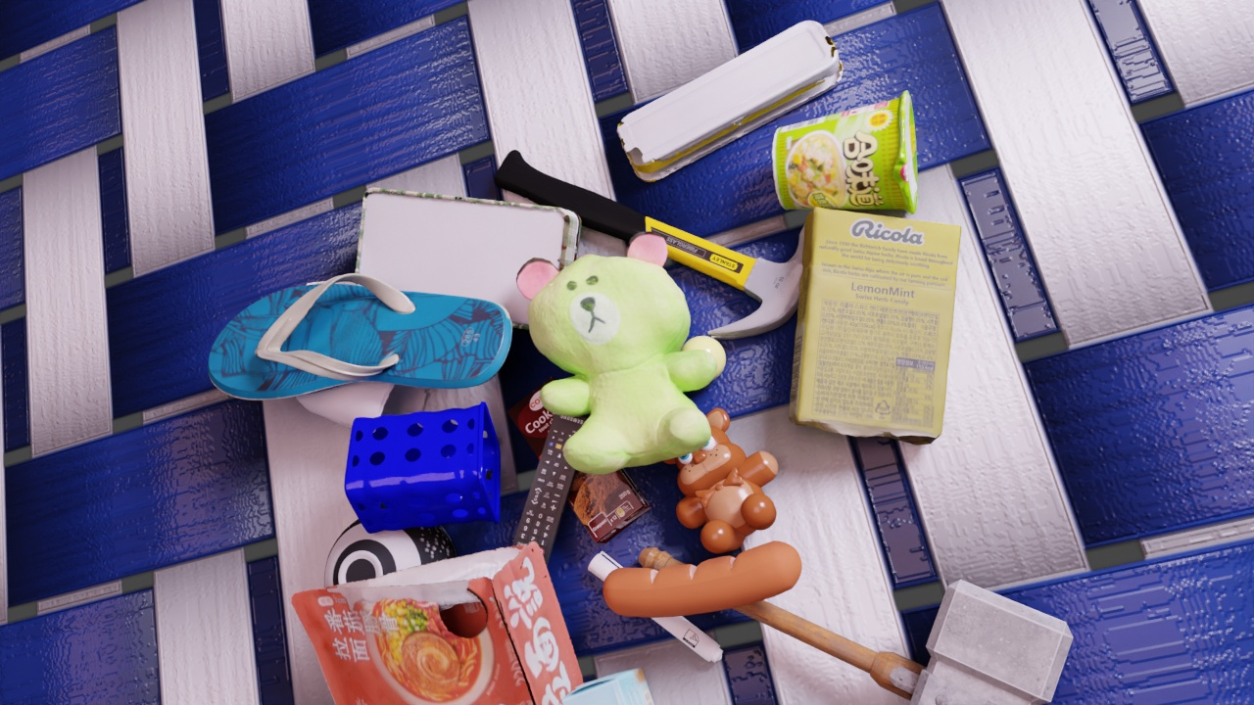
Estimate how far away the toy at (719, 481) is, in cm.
73.6
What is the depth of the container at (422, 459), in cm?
76.9
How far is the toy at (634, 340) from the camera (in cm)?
73.6
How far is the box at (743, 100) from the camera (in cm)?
82.1
